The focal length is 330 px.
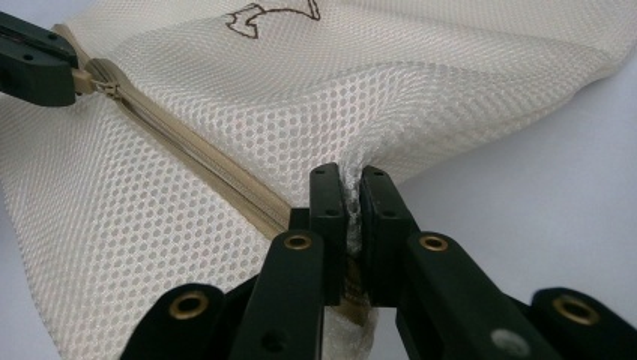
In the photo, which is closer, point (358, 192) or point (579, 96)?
point (358, 192)

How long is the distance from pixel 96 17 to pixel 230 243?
294 millimetres

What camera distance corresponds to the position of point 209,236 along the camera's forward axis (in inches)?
4.43

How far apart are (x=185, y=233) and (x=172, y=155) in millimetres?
43

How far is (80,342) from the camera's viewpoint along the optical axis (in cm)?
10.2

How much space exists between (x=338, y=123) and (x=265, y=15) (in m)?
0.160

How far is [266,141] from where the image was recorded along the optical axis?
4.94 inches

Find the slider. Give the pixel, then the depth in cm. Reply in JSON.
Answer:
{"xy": [105, 89], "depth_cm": 17.1}

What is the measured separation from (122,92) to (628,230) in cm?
25.3

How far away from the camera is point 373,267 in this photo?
7.9 centimetres

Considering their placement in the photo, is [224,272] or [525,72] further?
[525,72]

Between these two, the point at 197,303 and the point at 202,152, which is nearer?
the point at 197,303

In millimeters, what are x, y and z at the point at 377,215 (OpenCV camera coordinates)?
(14, 8, 77)

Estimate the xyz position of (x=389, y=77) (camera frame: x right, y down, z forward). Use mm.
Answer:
(28, -40, 129)

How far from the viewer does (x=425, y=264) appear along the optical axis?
0.064 m

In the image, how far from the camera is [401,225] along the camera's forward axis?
0.075m

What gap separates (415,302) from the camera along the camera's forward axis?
0.071 m

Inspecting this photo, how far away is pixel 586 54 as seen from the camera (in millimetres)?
180
